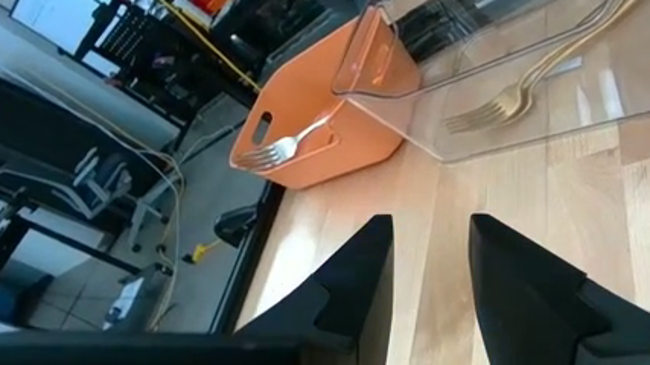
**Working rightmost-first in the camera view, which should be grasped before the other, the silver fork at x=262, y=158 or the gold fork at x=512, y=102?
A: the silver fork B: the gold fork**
B

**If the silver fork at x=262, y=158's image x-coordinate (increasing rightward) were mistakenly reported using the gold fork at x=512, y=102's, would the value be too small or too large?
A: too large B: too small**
A

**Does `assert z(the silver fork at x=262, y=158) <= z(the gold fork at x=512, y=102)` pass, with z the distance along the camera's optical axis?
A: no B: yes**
A

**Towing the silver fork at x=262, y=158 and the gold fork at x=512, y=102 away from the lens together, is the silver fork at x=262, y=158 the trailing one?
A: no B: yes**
A

